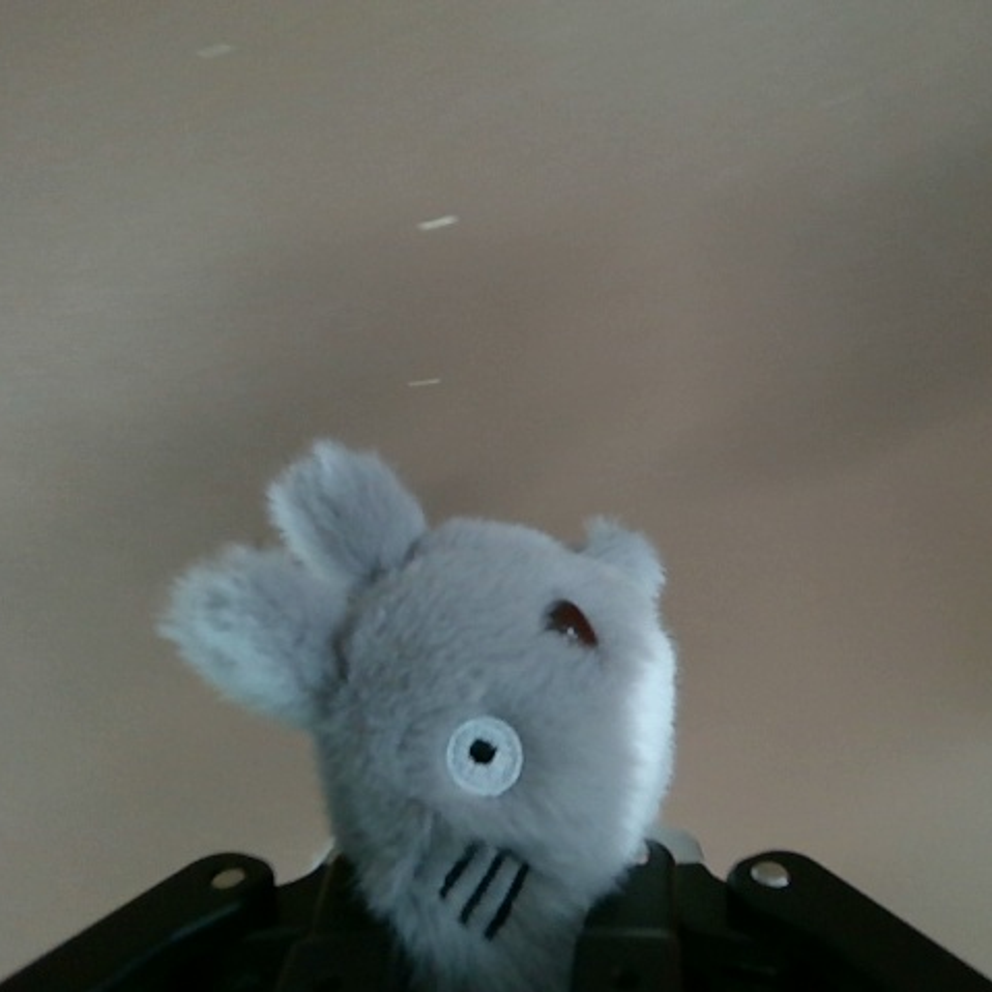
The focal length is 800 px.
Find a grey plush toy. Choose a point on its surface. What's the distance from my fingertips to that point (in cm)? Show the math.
Where the fingertips would meet: pixel (529, 792), depth ≈ 16.4 cm
Grey plush toy: pixel (475, 672), depth ≈ 9.9 cm
Ahead = object depth − fingertip depth = 9.9 − 16.4 = -6.5 cm
Right of the fingertips ≈ -0.2 cm
Down from the fingertips ≈ -3.8 cm
Distance = √(ahead² + right² + down²) = √((-6.5)² + (-0.2)² + (-3.8)²) = 7.5 cm
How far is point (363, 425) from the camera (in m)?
0.309
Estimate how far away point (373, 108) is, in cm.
26.3
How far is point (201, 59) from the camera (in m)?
0.255
